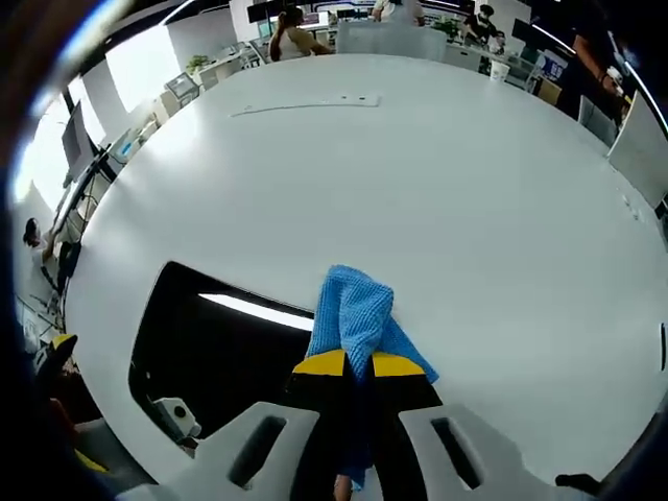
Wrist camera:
(1) what is distance between the surface at [312, 126] and the blue cleaning cloth at [356, 313]
Report lengths in inches. Leave out the unit.
Solution: 10.8
(2) Which is the closer of the two, the blue cleaning cloth at [356, 313] or the big round white table at [438, 187]?
Solution: blue cleaning cloth
(3) What distance separates the surface at [273, 90] from the camera in inches? Leave out the unit.
Solution: 15.7
(4) Does the surface at [488, 214] appear deeper in the image than the surface at [312, 126]?
Solution: nope
(5) Distance of the surface at [414, 140] from the lens in inches? Leave out the unit.
Solution: 9.5
(6) Report the depth value at the surface at [384, 380]. Report lengths in inches. Leave out the unit.
Solution: 3.0
(7) Is the separation between the surface at [175, 151] and the camera under 20 in?
Solution: yep
(8) Estimate depth: the surface at [287, 93]. Report lengths in inches. Leave out the unit.
Solution: 14.5
